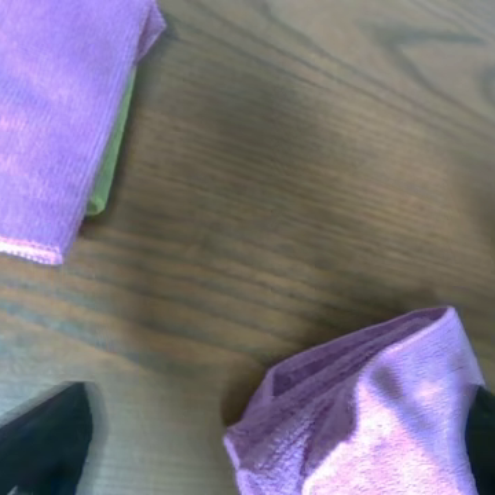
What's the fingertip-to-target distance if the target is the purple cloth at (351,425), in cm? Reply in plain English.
My estimate: 11.8 centimetres.

